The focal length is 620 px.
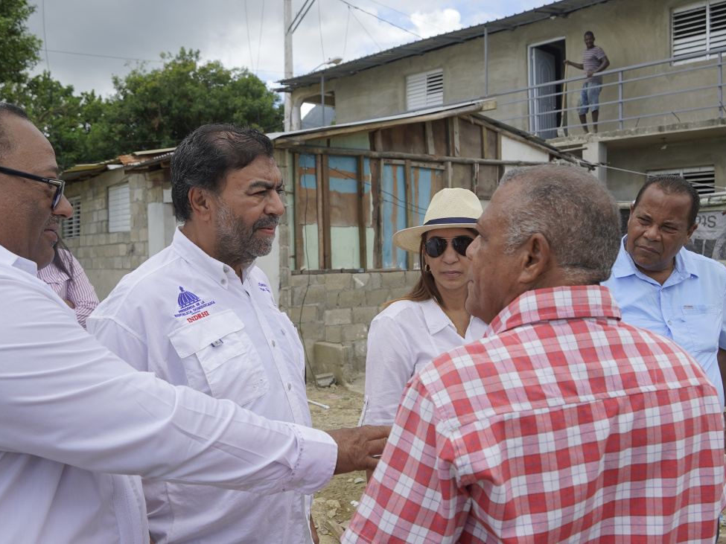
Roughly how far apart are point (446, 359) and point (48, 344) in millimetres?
784

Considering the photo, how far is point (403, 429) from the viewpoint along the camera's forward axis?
121cm

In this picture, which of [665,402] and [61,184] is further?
[61,184]

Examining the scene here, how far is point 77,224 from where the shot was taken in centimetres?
1361

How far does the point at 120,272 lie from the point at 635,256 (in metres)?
10.5

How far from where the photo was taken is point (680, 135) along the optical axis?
1258 centimetres

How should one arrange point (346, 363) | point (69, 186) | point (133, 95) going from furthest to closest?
point (133, 95)
point (69, 186)
point (346, 363)

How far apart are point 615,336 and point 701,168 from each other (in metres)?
13.6

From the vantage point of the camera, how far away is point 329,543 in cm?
425

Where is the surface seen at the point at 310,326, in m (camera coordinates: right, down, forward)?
(-0.78, 0.80, 9.13)

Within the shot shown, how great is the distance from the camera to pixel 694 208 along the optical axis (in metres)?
3.01

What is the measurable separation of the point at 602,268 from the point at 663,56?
46.5 ft

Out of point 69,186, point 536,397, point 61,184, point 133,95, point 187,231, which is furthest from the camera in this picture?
point 133,95

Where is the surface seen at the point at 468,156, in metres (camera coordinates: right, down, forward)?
(1.87, -2.04, 10.88)

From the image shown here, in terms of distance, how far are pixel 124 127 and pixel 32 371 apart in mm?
20922

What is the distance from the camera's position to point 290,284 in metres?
8.92

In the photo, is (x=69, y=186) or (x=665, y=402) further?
(x=69, y=186)

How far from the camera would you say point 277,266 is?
8802mm

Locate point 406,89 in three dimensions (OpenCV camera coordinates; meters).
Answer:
(1.24, -5.14, 17.36)

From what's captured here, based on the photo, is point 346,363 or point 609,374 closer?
point 609,374

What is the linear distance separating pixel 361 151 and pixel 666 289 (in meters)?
7.01

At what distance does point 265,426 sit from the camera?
152cm

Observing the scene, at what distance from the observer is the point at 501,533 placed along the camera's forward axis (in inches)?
45.7
